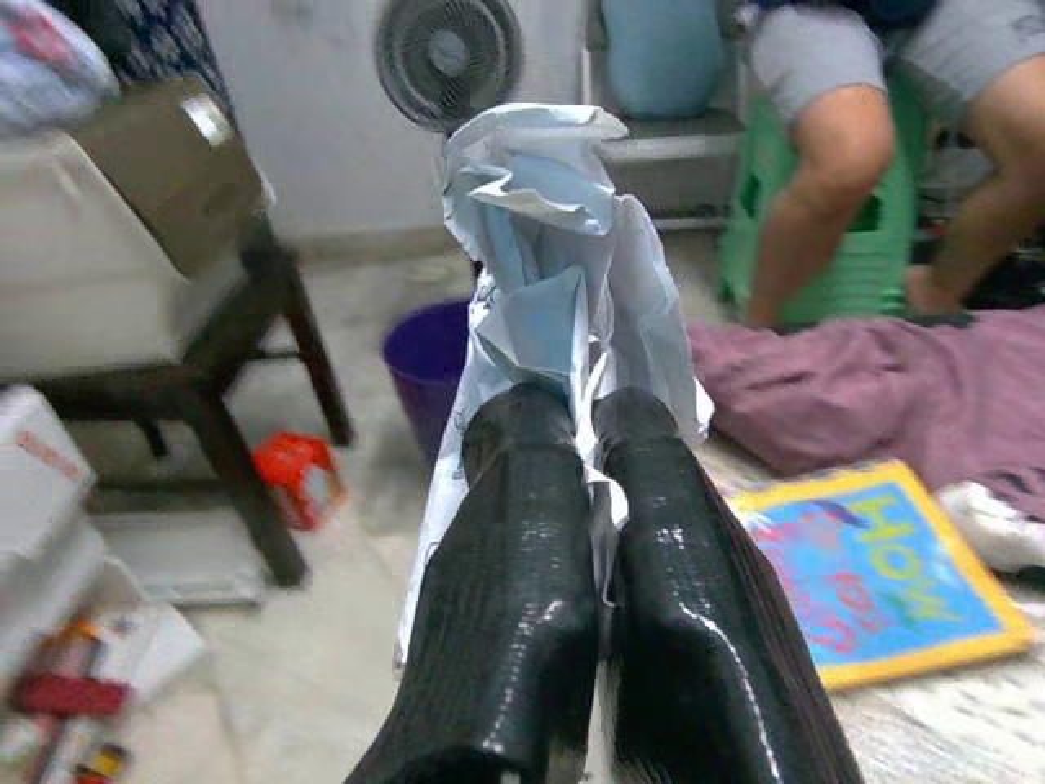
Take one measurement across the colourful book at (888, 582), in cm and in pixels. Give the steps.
True size ~ 16.6 cm
Edge pixels: (831, 473), (935, 671)
Size in the image = sqrt((935 - 831)**2 + (671 - 473)**2) = 224 px
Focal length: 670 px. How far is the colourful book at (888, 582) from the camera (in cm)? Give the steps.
Distance = focal length * true size / size in the image = 670 * 16.6 / 224 = 49.7 cm
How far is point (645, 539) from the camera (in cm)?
6.3
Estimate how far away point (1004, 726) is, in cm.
40.9
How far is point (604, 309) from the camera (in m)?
0.102
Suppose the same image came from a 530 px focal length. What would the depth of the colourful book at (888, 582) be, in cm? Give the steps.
Distance = focal length * true size / size in the image = 530 * 16.6 / 224 = 39.3 cm
